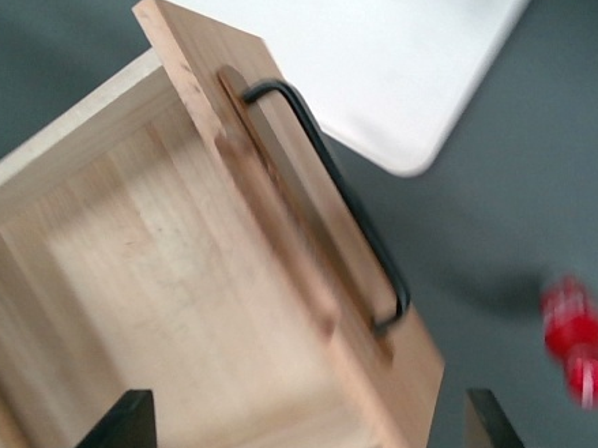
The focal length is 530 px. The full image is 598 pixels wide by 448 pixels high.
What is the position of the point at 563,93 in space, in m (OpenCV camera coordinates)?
(0.255, -0.127, 0.487)

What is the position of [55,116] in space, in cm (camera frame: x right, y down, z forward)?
(-32.1, -14.2, 71.2)

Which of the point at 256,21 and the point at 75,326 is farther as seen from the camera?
the point at 256,21

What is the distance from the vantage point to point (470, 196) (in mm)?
540

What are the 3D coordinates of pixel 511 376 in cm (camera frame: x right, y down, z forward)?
(23.4, 16.9, 56.4)

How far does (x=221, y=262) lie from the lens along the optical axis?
1.208 ft

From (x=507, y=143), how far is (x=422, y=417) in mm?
331

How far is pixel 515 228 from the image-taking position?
529 millimetres

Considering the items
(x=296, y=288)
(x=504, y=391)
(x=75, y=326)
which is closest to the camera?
(x=296, y=288)

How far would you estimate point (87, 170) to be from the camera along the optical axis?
38.8 cm

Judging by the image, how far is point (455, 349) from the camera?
1.904 ft

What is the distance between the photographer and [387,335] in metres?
0.295

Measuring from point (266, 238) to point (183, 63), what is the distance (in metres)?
0.086

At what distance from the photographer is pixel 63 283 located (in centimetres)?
41.3

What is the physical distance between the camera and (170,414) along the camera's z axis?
0.402m

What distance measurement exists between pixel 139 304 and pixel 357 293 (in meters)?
0.191

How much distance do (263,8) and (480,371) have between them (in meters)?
0.469

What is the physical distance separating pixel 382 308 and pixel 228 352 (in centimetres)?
13.4

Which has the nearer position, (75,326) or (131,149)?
(131,149)

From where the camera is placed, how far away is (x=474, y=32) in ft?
1.654

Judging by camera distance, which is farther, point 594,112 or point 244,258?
point 594,112

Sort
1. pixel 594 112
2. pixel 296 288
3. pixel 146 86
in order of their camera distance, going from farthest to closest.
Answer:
pixel 594 112 → pixel 146 86 → pixel 296 288

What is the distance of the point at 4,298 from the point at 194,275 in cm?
16.5
